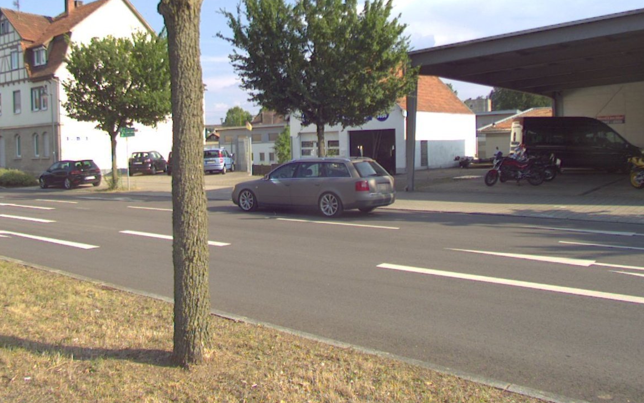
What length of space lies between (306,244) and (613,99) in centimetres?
3080

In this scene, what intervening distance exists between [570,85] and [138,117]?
23.4 m

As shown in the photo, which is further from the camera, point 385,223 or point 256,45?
point 256,45

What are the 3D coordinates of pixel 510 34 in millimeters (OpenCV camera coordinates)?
(5799, -5035, 17498)

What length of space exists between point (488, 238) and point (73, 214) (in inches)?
446

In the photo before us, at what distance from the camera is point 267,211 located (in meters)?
14.6

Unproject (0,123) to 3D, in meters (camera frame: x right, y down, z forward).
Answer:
(-23.23, -5.41, 37.57)

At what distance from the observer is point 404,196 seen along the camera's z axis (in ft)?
42.4

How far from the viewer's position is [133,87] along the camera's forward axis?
79.3 feet

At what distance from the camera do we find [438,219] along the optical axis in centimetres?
1311

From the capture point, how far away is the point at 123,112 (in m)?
23.6

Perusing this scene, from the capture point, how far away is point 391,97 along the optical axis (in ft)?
56.8

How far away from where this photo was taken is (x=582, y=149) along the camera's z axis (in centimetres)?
2694

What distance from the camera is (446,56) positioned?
1894 centimetres

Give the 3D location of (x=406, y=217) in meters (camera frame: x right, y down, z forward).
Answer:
(2.01, 0.34, 13.80)

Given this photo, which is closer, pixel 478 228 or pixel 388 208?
pixel 478 228

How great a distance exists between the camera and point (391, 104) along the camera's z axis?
56.8 feet

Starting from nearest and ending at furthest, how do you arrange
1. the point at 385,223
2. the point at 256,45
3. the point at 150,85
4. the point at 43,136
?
1. the point at 385,223
2. the point at 256,45
3. the point at 150,85
4. the point at 43,136

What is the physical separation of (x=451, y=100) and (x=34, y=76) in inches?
1114

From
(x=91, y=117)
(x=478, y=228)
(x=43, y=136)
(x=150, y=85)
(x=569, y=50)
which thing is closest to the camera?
(x=478, y=228)

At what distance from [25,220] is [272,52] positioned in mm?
9073

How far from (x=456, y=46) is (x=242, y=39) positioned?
712 cm

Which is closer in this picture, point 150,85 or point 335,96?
point 335,96
